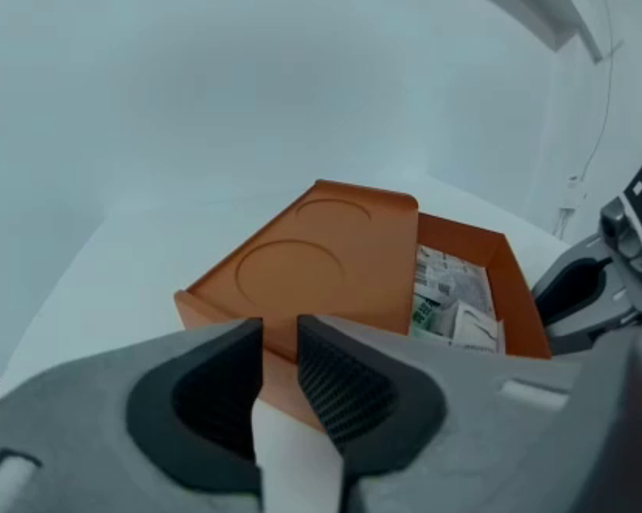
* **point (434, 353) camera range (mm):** 71
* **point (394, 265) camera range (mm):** 179
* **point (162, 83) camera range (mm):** 262
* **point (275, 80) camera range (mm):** 340
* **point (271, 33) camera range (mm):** 284
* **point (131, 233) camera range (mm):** 311
